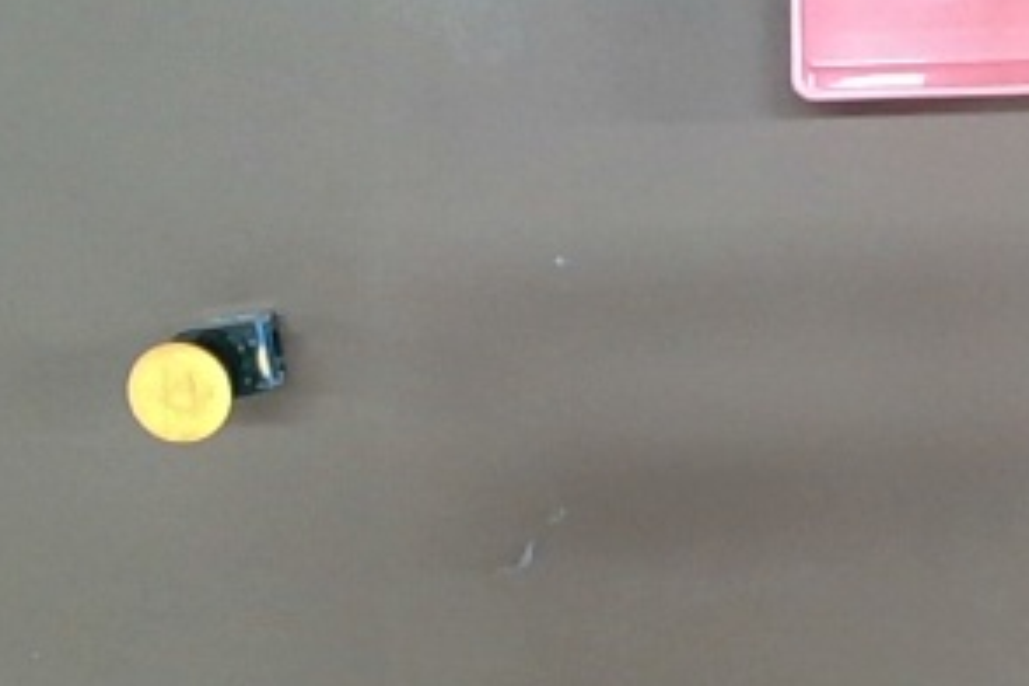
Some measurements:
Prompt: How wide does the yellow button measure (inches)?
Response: 1.6

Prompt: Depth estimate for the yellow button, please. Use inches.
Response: 19.9

